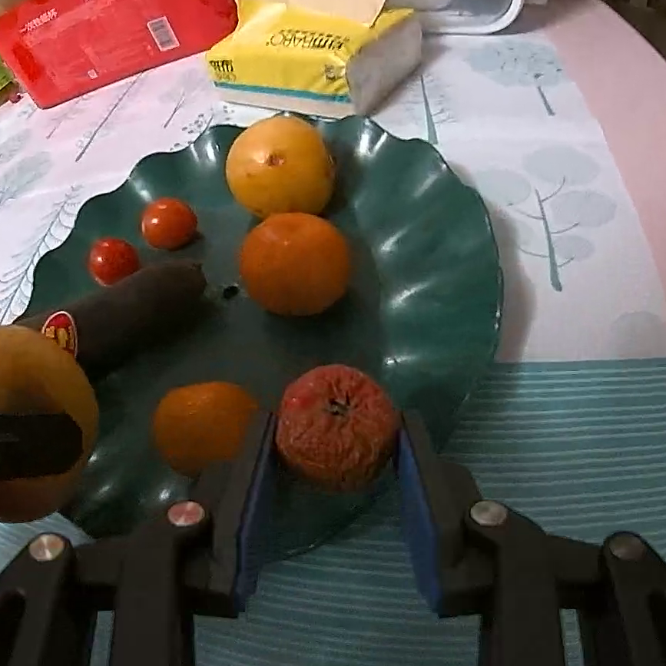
The breadth of the small wrinkled red fruit is about 3.0 cm.
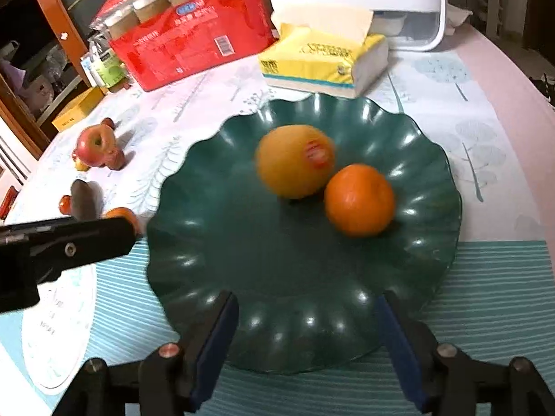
The breadth of the big yellow-orange fruit is about 5.6 cm.
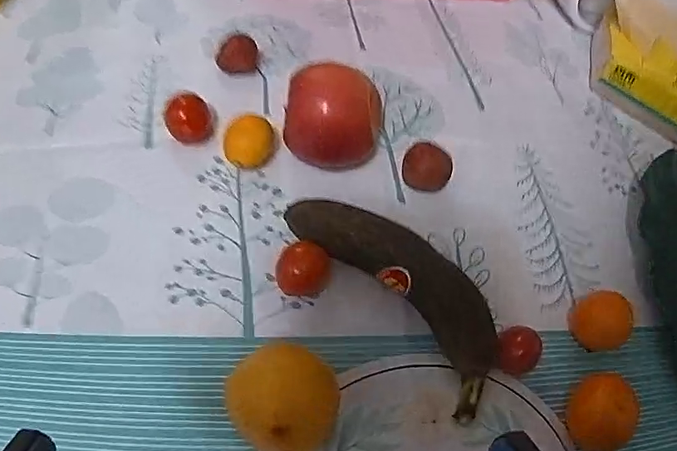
The breadth of the yellow-orange round fruit is about 5.4 cm.
